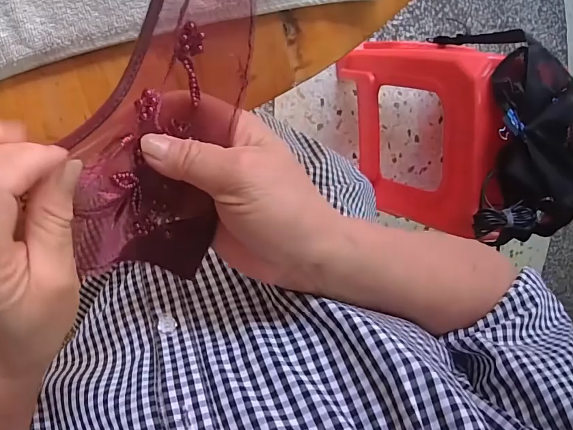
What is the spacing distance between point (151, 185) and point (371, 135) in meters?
0.720

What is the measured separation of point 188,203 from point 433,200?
0.565 meters

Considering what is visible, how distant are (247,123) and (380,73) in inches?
26.53

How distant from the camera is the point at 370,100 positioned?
0.842m

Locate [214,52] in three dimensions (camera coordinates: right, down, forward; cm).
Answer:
(-3.8, -9.4, 23.1)

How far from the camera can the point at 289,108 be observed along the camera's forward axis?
0.965 m

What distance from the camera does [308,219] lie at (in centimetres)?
19.8

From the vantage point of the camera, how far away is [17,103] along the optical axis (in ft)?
0.704

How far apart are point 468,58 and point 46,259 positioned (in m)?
0.618

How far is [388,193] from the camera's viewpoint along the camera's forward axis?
0.840 metres

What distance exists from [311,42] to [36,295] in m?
0.203

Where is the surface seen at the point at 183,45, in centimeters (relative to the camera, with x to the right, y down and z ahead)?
(-4.6, -8.2, 18.7)

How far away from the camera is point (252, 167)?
189 mm

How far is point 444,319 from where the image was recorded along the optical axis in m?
0.264

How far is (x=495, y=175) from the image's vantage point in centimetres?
55.4

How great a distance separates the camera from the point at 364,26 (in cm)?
24.4

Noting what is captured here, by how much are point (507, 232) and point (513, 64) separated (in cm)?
24.1

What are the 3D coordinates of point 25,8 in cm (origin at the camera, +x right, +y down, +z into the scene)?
(-14.5, -12.4, 19.0)
